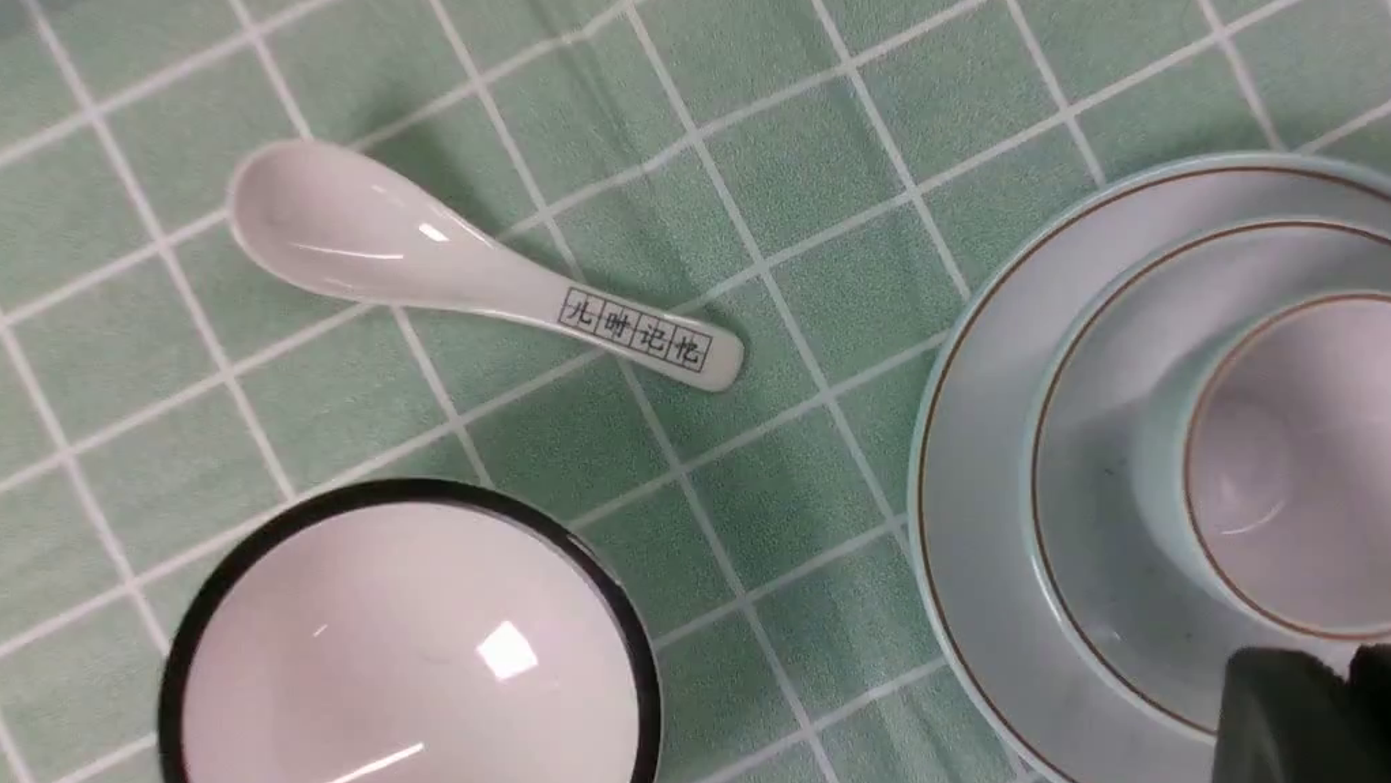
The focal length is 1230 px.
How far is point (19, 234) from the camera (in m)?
0.32
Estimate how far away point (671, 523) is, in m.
0.33
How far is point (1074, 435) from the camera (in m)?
0.29
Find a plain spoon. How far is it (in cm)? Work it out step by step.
Pixel: (345, 228)
Endpoints: (233, 179), (721, 388)
Apparent size = sqrt((721 - 233)^2 + (388 - 179)^2) = 531 px
Physical size ≈ 12.6 cm
Distance from the camera = focal length * physical size / apparent size = 1230 * 12.6 / 531 = 29.2 cm
